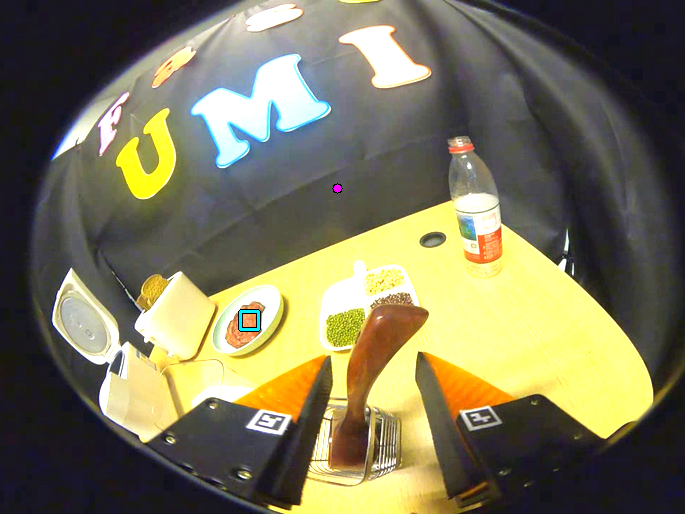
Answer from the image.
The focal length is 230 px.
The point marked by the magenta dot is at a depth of 58.0 centimetres.
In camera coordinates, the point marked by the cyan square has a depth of 43.6 centimetres.
